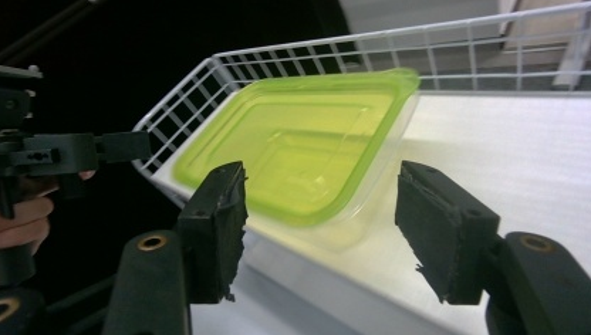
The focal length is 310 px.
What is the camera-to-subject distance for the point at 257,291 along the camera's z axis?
42.3 cm

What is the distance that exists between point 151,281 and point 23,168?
0.612ft

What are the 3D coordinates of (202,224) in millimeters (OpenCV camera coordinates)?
(-20, 12, 67)

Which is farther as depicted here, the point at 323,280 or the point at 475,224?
the point at 323,280

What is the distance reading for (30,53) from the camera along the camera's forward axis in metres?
0.838

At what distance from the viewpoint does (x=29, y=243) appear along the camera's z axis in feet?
0.795

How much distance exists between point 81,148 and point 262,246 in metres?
0.323

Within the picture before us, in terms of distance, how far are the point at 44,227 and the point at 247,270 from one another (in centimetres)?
26.6

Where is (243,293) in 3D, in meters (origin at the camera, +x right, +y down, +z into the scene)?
(-0.073, 0.177, 0.433)

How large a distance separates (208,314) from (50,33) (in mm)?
915

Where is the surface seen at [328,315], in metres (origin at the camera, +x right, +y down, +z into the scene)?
(0.039, 0.173, 0.358)

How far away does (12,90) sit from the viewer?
9.30 inches

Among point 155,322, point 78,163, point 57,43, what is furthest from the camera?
point 57,43

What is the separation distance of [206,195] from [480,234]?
0.208 ft

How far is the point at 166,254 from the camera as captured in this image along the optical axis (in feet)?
0.202

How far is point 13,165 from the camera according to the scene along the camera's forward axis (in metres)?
0.179

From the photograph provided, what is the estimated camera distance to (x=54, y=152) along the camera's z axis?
0.178 meters

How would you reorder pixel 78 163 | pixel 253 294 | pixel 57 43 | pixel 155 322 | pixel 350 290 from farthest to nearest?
pixel 57 43 → pixel 253 294 → pixel 350 290 → pixel 78 163 → pixel 155 322

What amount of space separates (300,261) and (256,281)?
2.82 inches

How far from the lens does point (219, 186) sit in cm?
8.2

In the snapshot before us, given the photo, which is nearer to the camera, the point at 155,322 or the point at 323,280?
the point at 155,322

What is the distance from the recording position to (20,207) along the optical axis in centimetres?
22.7

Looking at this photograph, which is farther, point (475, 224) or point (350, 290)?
point (350, 290)
